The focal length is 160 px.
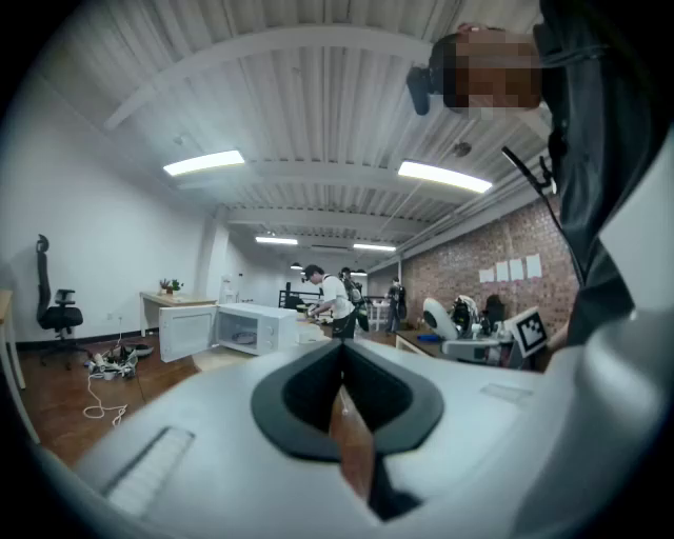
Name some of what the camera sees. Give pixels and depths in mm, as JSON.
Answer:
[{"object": "side wall", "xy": [452, 263], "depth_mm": 2988}]

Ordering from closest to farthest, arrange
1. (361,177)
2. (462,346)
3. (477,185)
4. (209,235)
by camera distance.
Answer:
(462,346)
(477,185)
(361,177)
(209,235)

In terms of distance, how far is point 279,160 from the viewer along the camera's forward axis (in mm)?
2024

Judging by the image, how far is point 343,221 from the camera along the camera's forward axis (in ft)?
11.63

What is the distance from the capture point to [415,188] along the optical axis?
1.92m

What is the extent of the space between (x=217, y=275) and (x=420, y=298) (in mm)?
5271

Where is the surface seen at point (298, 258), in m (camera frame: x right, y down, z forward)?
(-1.346, -0.176, 5.276)

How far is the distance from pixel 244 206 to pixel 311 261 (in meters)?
2.62

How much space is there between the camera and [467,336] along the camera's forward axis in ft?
3.44

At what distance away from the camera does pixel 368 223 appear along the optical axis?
3.57 meters

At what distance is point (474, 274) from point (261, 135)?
155.24 inches

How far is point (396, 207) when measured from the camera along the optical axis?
3.23m

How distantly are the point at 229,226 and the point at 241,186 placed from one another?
4.661ft

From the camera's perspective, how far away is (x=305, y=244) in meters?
5.02

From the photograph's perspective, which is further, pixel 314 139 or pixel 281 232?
pixel 281 232

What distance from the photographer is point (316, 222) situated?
351.8 centimetres

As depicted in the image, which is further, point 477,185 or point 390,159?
point 390,159

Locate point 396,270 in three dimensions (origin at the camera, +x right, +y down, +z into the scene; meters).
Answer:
(2.066, 0.229, 5.473)
